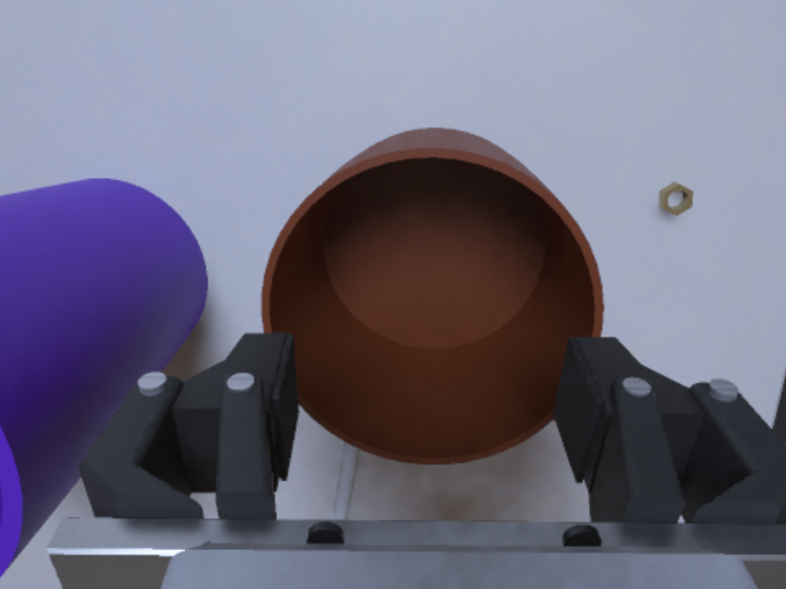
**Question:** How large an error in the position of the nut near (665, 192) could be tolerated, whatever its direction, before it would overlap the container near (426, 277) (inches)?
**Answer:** approximately 1.5 in

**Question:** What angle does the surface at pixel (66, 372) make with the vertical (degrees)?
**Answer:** approximately 3°

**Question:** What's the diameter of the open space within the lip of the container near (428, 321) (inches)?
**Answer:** approximately 3.3 in

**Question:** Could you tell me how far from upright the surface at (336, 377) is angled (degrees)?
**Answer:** approximately 1°

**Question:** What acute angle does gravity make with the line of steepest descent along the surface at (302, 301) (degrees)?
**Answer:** approximately 1°

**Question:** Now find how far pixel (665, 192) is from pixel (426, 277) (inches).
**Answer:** approximately 3.4 in

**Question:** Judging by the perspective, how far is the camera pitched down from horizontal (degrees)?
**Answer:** approximately 69°

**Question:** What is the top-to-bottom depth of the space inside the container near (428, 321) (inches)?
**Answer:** approximately 2.7 in

